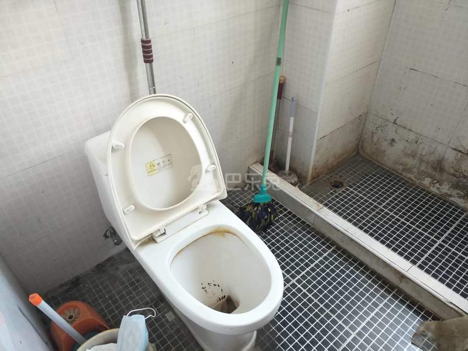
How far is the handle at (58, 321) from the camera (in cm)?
104.8
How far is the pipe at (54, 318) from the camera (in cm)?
104.8
